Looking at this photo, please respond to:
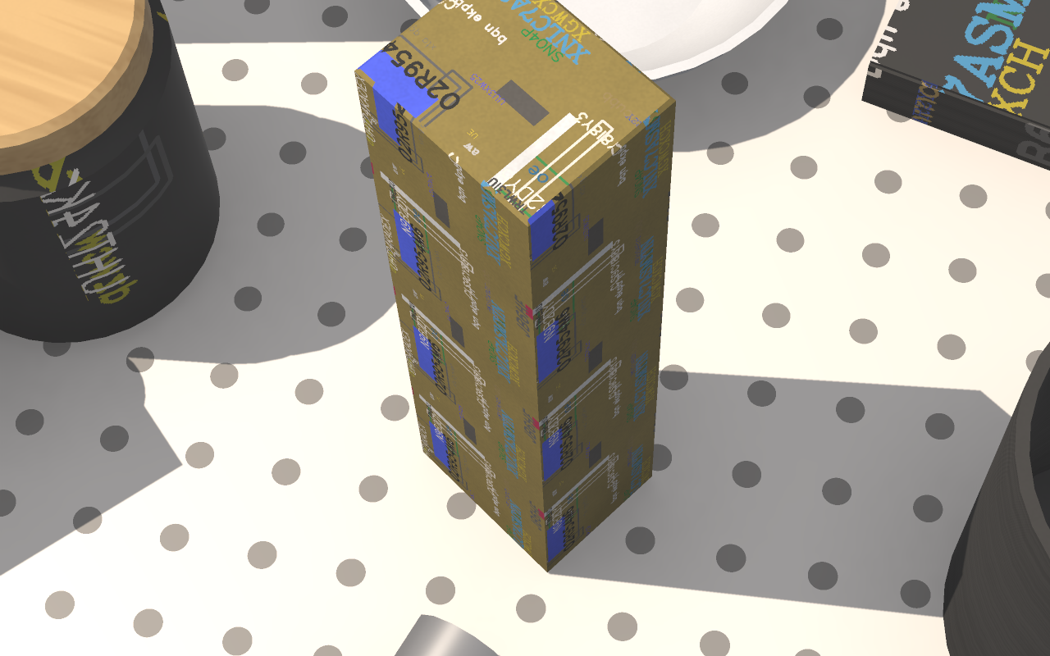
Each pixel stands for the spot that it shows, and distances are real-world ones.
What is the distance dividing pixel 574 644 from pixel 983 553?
0.108 metres

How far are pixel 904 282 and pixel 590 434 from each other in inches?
5.01

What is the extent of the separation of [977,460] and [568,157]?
20.8cm

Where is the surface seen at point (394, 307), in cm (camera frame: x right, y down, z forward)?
(-3.5, -0.6, 57.5)

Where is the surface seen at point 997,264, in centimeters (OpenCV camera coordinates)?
(12.7, -1.7, 57.5)

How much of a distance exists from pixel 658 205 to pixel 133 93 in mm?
146

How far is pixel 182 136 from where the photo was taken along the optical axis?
53.3cm

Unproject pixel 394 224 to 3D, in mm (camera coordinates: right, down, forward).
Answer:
(-27, -21, 440)

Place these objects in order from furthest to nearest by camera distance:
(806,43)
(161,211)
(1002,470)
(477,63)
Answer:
(806,43) > (161,211) > (1002,470) > (477,63)

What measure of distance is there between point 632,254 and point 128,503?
18.5 cm

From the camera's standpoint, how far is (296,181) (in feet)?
1.945

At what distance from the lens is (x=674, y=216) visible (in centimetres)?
58.5

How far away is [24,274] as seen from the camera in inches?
20.92

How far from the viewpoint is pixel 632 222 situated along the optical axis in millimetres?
416

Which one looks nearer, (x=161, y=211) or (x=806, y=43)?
(x=161, y=211)

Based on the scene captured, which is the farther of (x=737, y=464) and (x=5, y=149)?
(x=737, y=464)

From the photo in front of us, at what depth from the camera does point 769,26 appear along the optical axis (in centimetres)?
61.1

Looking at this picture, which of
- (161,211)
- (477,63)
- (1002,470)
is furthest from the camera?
(161,211)

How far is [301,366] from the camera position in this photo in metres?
0.568

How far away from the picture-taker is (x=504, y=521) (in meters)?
0.538

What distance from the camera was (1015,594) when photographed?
46.0 centimetres

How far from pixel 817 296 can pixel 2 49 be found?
0.723 ft

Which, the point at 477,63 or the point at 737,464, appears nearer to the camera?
the point at 477,63
